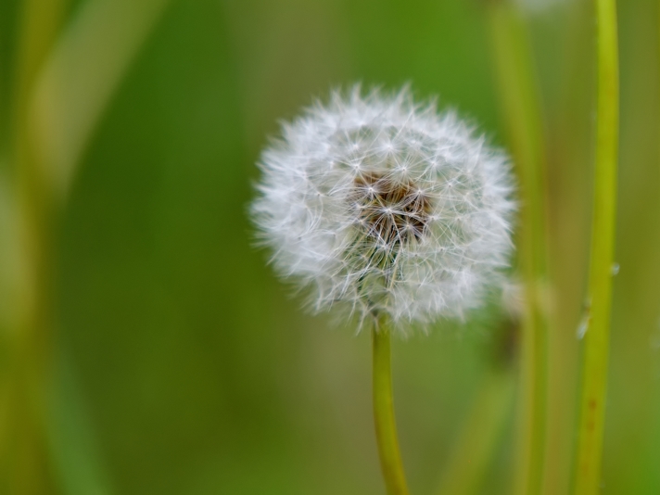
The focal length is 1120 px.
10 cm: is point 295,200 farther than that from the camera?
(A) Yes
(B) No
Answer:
A
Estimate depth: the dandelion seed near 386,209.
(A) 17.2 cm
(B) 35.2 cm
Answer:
A
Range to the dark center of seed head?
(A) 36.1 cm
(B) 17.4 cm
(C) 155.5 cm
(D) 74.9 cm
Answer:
B
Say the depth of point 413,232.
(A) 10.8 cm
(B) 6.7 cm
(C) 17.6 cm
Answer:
C
